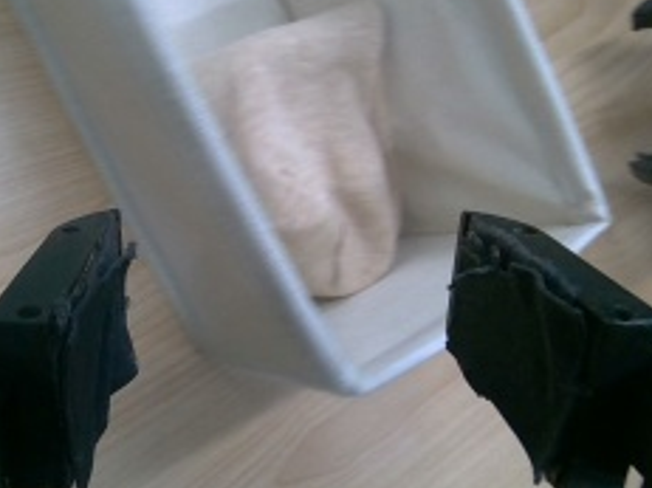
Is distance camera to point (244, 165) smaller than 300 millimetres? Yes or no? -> yes
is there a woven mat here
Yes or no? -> no
